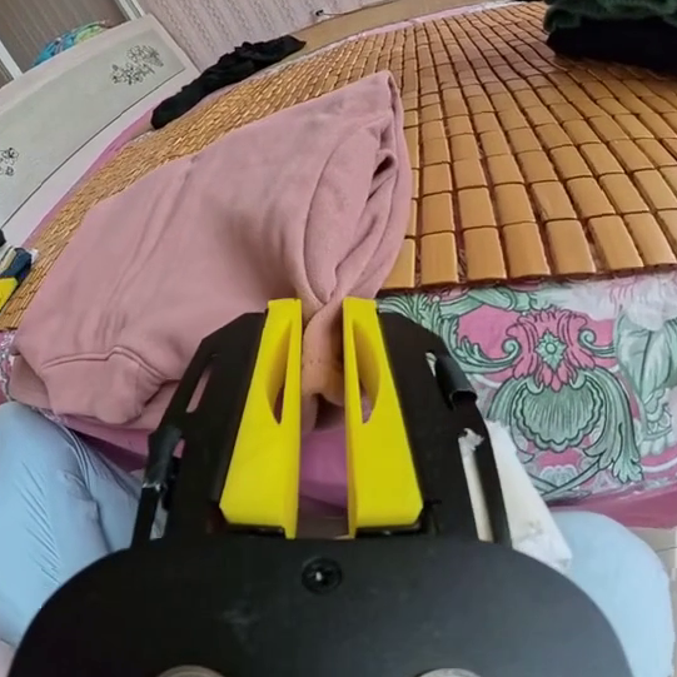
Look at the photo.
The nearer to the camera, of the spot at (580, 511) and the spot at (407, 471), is the spot at (407, 471).
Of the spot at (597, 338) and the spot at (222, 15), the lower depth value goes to the spot at (597, 338).
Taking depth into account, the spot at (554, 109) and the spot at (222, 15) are 2.038 m apart.
